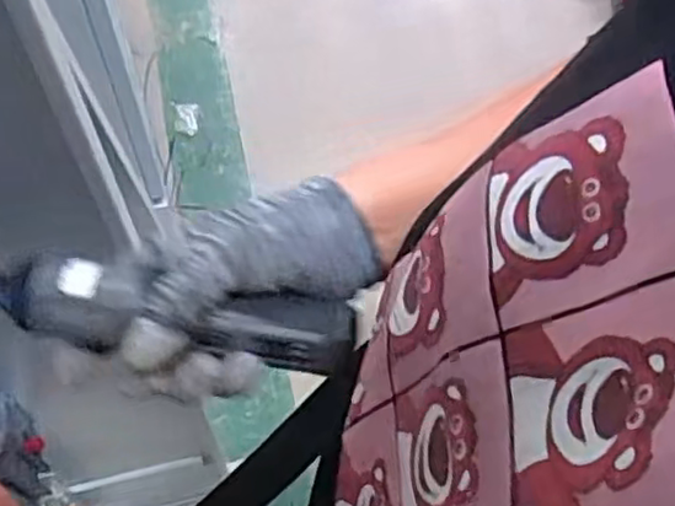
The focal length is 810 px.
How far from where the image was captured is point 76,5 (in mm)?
1597

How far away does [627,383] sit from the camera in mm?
208

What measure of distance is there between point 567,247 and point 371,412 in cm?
11.0

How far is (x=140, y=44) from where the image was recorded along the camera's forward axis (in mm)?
1702

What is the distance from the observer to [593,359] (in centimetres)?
22.0

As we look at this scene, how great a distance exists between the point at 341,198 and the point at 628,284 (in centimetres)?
17.9

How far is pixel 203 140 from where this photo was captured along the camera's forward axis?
5.419 ft

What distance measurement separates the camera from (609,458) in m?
0.196

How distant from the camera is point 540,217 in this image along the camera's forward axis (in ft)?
0.802

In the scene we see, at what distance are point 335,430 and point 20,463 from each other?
323 millimetres

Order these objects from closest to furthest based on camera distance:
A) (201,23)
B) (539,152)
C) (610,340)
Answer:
(610,340) → (539,152) → (201,23)

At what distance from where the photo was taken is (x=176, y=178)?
5.252 feet

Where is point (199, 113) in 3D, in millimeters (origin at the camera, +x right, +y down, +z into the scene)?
(-283, -287, 1675)

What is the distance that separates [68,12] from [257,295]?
140.2 centimetres

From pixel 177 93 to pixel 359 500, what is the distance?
148.0 cm

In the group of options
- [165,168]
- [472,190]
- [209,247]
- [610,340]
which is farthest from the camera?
[165,168]

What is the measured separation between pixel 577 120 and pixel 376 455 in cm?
14.2

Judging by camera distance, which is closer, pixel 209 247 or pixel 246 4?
pixel 209 247

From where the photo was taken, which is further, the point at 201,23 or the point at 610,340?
the point at 201,23

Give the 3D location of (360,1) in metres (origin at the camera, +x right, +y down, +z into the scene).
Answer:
(0.055, -0.594, 1.906)

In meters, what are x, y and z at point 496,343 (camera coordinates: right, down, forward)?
(0.049, 0.028, 0.247)

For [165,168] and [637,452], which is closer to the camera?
[637,452]

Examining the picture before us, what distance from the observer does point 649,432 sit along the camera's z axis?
0.190 metres
